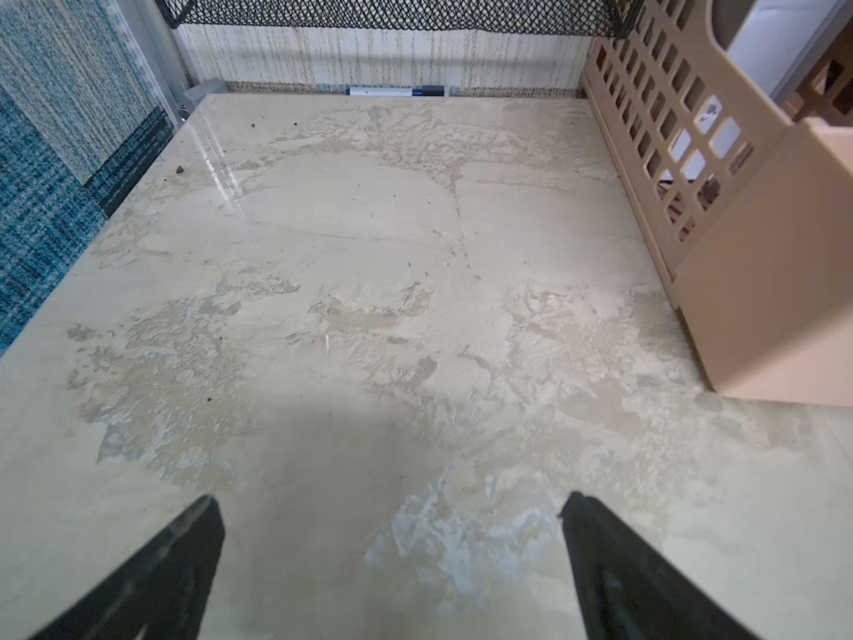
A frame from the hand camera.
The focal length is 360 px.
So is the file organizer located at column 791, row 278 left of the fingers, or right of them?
Pretty sure it's right.

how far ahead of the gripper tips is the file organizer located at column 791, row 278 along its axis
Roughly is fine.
7 centimetres ahead.

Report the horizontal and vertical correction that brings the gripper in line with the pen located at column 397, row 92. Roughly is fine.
Move 1 centimetre left and 11 centimetres up.

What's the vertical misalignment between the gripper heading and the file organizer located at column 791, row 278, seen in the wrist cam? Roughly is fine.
It's 4 centimetres up.

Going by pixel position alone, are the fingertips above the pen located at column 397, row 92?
No.

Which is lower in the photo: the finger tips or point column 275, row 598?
In the photo, point column 275, row 598 appears lower than the finger tips.

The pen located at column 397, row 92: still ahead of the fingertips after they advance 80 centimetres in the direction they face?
no

